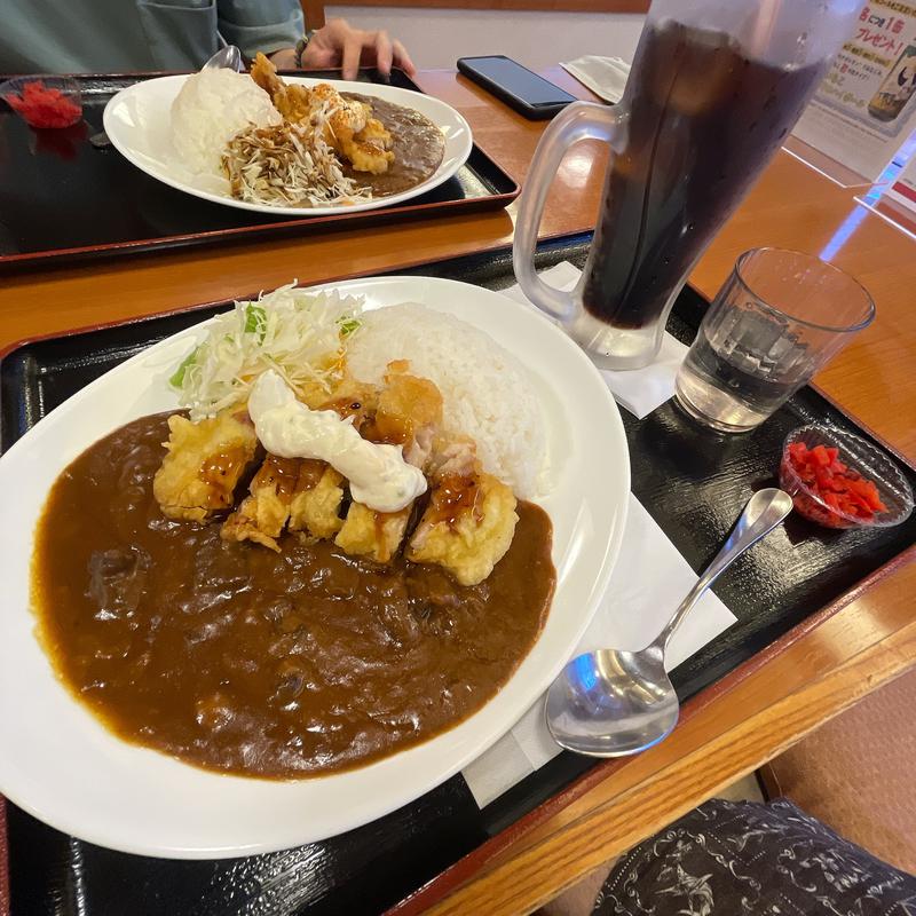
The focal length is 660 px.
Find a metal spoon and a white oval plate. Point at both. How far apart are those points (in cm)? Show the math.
Metal spoon: at (640, 677), depth ≈ 27.2 cm
White oval plate: at (160, 159), depth ≈ 47.3 cm
Gap across the image ≈ 42.1 cm
Depth gap = 47.3 - 27.2 = 20.1 cm
Total distance = √(gap across the image² + depth gap²) = √(42.1² + 20.1²) = 46.7 cm
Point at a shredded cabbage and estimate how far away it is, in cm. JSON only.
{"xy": [268, 345], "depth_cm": 34.2}
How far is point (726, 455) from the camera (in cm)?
36.3
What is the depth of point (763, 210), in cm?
59.4
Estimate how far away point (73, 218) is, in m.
0.424
